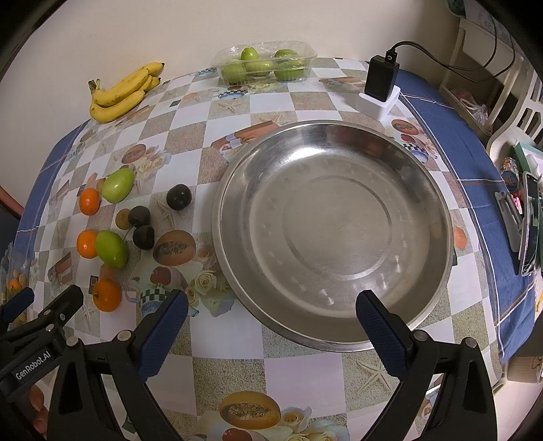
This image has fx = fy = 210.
Q1. What's the camera depth reading for the point at (166, 126)?
A1. roughly 11.2 in

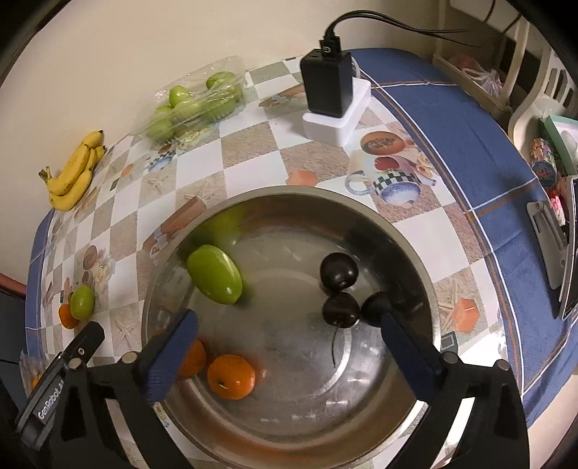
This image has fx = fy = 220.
Q2. What's the camera depth reading for the point at (271, 329)?
A2. roughly 6.7 in

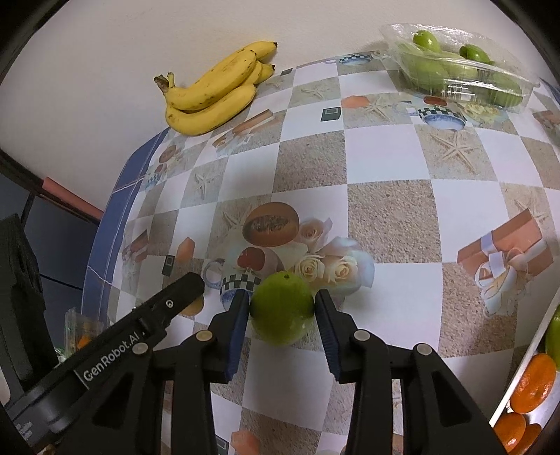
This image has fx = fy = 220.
Q3. What's the camera depth reading for the point at (433, 336)?
A3. roughly 3.8 in

